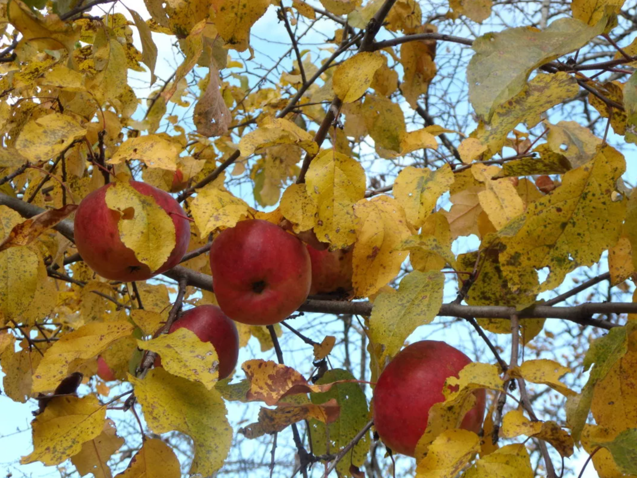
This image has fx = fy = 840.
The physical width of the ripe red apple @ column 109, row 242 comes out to 74 mm.
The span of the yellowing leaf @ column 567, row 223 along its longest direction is 93 mm.
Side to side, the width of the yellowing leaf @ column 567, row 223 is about 45 mm.
